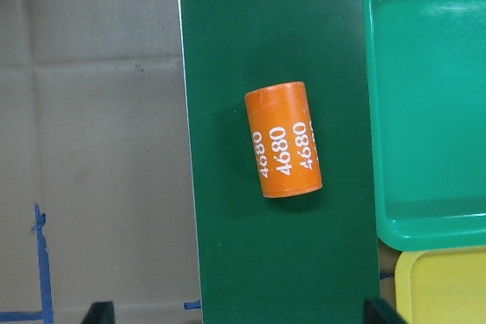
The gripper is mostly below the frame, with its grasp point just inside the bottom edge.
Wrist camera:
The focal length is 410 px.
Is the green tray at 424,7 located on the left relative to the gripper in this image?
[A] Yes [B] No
[B] No
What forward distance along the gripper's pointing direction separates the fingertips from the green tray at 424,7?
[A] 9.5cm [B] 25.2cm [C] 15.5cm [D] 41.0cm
[B] 25.2cm
